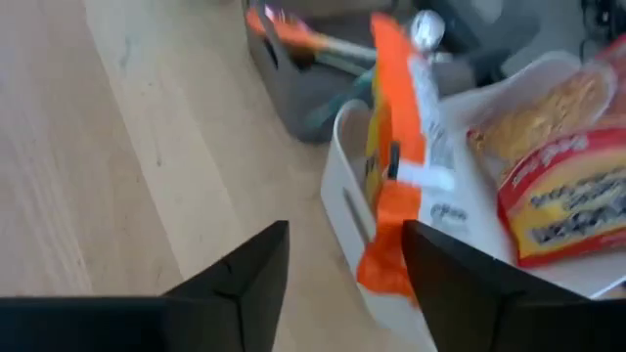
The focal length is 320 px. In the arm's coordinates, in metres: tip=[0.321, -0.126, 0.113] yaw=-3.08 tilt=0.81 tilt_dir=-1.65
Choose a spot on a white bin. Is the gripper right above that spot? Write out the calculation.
White bin: pixel (341, 204)
Spot straight below the gripper: (305, 277)
Offset right in the image ≈ 0.016 m
Offset up in the image ≈ 0.038 m
Image right, in the arm's axes = (cos(yaw), sin(yaw)) = (cos(-3.08), sin(-3.08)) = (-0.998, -0.062)
Image up, in the arm's axes = (-sin(yaw), cos(yaw)) = (0.062, -0.998)
Move = offset right × image right + offset up × image up = 0.016 × (-0.998, -0.062) + 0.038 × (0.062, -0.998) = (-0.014, -0.039) m
Goal = tip + move = (0.321, -0.126) + (-0.014, -0.039) = (0.307, -0.165) m
Distance to move = √((-0.014)² + (-0.039)²) = 0.041 m
Lined up (within 0.02 m)? 0.041 ≥ 0.02, so no
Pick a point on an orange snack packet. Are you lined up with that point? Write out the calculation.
Orange snack packet: pixel (392, 147)
Spot straight below the gripper: (305, 277)
Offset right in the image ≈ 0.018 m
Offset up in the image ≈ 0.031 m
Image right, in the arm's axes = (cos(yaw), sin(yaw)) = (cos(-3.08), sin(-3.08)) = (-0.998, -0.062)
Image up, in the arm's axes = (-sin(yaw), cos(yaw)) = (0.062, -0.998)
Move = offset right × image right + offset up × image up = 0.018 × (-0.998, -0.062) + 0.031 × (0.062, -0.998) = (-0.016, -0.032) m
Goal = tip + move = (0.321, -0.126) + (-0.016, -0.032) = (0.305, -0.158) m
Distance to move = √((-0.016)² + (-0.032)²) = 0.036 m
Lined up (within 0.02 m)? 0.036 ≥ 0.02, so no
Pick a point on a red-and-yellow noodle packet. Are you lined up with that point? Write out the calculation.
Red-and-yellow noodle packet: pixel (558, 186)
Spot straight below the gripper: (305, 277)
Offset right in the image ≈ 0.156 m
Offset up in the image ≈ 0.051 m
Image right, in the arm's axes = (cos(yaw), sin(yaw)) = (cos(-3.08), sin(-3.08)) = (-0.998, -0.062)
Image up, in the arm's axes = (-sin(yaw), cos(yaw)) = (0.062, -0.998)
Move = offset right × image right + offset up × image up = 0.156 × (-0.998, -0.062) + 0.051 × (0.062, -0.998) = (-0.153, -0.061) m
Goal = tip + move = (0.321, -0.126) + (-0.153, -0.061) = (0.168, -0.187) m
Distance to move = √((-0.153)² + (-0.061)²) = 0.165 m
Lined up (within 0.02 m)? 0.165 ≥ 0.02, so no
